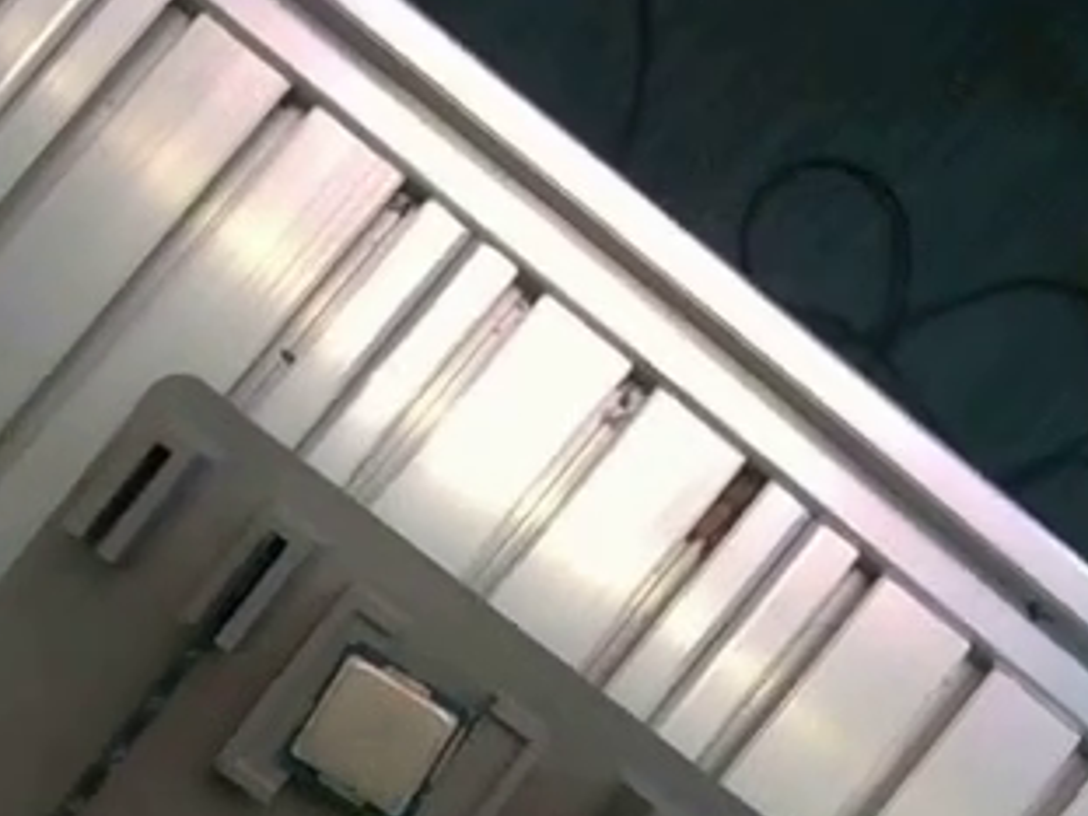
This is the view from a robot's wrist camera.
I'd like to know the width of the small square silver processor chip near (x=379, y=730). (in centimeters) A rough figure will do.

3 cm

